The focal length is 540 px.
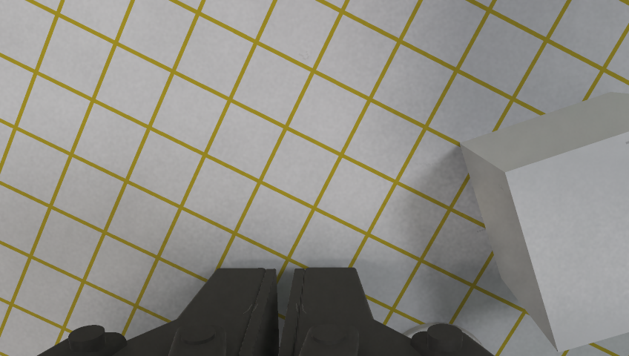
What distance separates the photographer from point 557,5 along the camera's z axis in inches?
3.83

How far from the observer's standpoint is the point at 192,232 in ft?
0.358

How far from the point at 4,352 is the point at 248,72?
80 mm

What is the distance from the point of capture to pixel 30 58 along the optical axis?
4.07 inches

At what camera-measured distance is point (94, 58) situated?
0.103m

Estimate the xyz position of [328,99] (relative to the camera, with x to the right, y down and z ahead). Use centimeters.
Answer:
(0.3, -1.5, 10.3)

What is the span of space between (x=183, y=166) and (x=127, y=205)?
1.4cm

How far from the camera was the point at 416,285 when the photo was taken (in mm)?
109

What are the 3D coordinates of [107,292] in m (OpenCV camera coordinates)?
(-0.043, 0.024, 0.112)

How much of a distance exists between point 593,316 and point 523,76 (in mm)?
44

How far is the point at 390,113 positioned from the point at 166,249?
5.2cm

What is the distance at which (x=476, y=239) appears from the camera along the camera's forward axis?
0.351 ft

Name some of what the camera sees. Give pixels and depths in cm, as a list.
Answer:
- block (561, 216): 7.6 cm

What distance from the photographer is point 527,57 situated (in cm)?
9.9

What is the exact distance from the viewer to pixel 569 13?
9.8 centimetres
